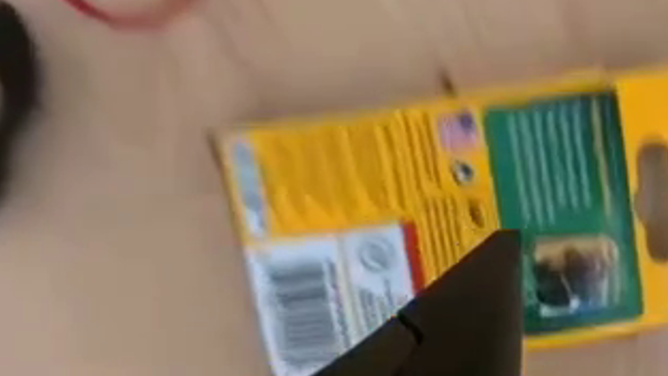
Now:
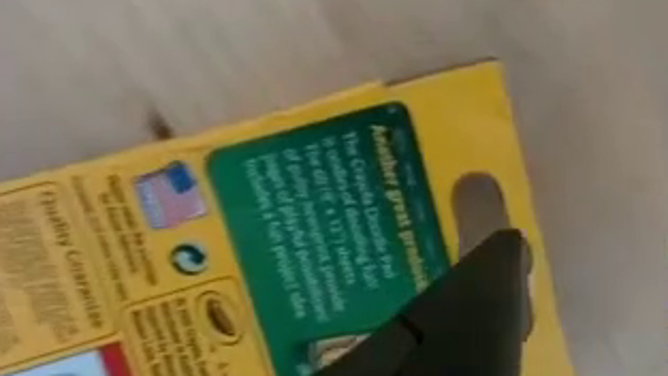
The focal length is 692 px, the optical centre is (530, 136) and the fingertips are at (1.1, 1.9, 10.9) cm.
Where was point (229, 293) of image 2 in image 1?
[484, 199]
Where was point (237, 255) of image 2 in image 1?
[493, 175]
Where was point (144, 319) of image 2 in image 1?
[431, 209]
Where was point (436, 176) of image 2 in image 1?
[629, 141]
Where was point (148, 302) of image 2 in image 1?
[434, 198]
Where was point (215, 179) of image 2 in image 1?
[487, 124]
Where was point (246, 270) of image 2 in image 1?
[496, 186]
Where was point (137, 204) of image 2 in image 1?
[437, 134]
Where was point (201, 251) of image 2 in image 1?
[471, 169]
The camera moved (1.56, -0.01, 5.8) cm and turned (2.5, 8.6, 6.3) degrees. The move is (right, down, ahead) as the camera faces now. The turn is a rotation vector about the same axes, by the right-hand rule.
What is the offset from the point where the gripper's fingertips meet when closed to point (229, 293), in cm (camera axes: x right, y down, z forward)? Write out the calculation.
Same point in image 1: (484, 199)
Lens distortion: small
Corrected for the turn = (484, 199) rotated by (-2.5, -8.6, -6.3) degrees = (387, 242)
Shift in x = 387 - 229 = 158 px
Pixels from centre = 387 - 530 = -143 px
Depth = (focal length · move right - pixels from centre · move ahead) / shift = (692 · 1.56 - (-143) · 5.8) / 158 = (1079.52 - (-829.4)) / 158 = 1908.92 / 158 = 12.1 cm
Right of the camera = (x - centre x) · depth / focal length = (229 - 530) · 12.1 / 692 = -5.3 cm
Down from the camera = (y - centre y) · depth / focal length = (293 - 136) · 12.1 / 692 = 2.7 cm
From the fingertips = (right, down, depth) - fingertips = (-5.3, 2.7, 12.1) - (1.1, 1.9, 10.9) = (-6.4, 0.8, 1.2) cm
Would closing now pinch that exact spot? no
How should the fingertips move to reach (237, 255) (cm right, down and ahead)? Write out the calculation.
Same point in image 1: (493, 175)
Lens distortion: small
Corrected for the turn = (493, 175) rotated by (-2.5, -8.6, -6.3) degrees = (393, 216)
Shift in x = 393 - 237 = 156 px
Pixels from centre = 393 - 530 = -137 px
Depth = (focal length · move right - pixels from centre · move ahead) / shift = (692 · 1.56 - (-137) · 5.8) / 156 = (1079.52 - (-794.6)) / 156 = 1874.12 / 156 = 12.0 cm
Right of the camera = (x - centre x) · depth / focal length = (237 - 530) · 12.0 / 692 = -5.1 cm
Down from the camera = (y - centre y) · depth / focal length = (255 - 136) · 12.0 / 692 = 2.1 cm
From the fingertips = (right, down, depth) - fingertips = (-5.1, 2.1, 12.0) - (1.1, 1.9, 10.9) = (-6.2, 0.2, 1.1) cm
Would closing now pinch that exact spot? no
